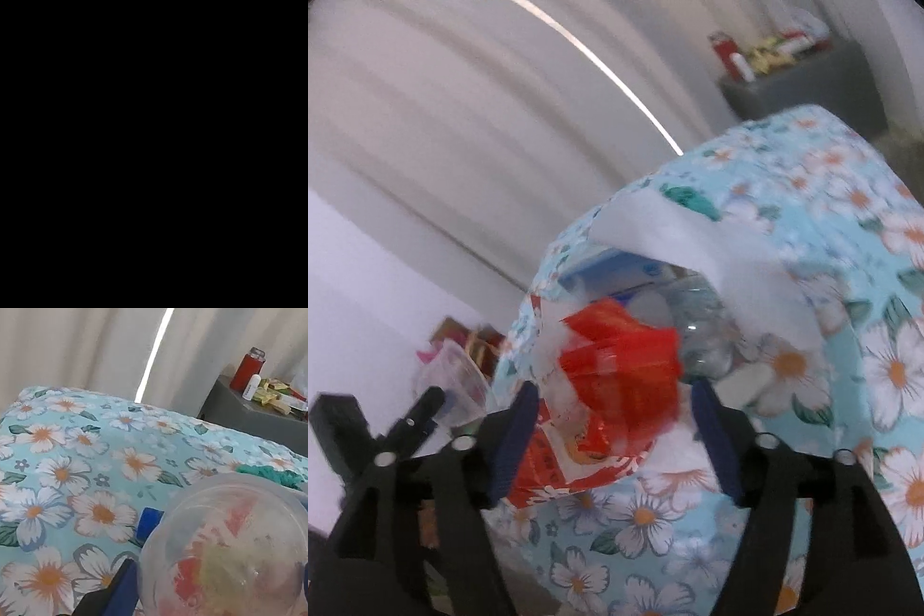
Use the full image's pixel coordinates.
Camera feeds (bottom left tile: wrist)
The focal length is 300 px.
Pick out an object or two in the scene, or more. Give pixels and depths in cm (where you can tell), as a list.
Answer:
- clear cup (229, 565)
- bench (34, 491): 28.3 cm

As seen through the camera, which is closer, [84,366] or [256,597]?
[256,597]

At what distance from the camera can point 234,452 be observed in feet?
1.552

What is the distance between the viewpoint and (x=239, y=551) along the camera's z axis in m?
0.108

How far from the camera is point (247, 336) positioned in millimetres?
1199

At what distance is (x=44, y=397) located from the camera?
1.504 ft

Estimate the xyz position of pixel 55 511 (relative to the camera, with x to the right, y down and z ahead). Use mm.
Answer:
(-93, 44, 270)

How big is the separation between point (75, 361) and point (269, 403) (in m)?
0.752

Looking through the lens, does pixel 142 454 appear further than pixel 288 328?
No

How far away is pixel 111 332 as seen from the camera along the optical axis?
995 mm

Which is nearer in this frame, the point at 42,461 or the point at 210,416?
the point at 42,461

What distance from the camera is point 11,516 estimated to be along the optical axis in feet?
0.810

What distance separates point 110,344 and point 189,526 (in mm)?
1015

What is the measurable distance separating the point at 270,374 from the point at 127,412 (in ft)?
3.542

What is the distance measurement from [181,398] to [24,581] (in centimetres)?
108.9

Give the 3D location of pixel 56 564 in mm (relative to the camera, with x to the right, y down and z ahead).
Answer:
(-80, 78, 224)

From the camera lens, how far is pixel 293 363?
131.3 centimetres

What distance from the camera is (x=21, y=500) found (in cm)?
26.7
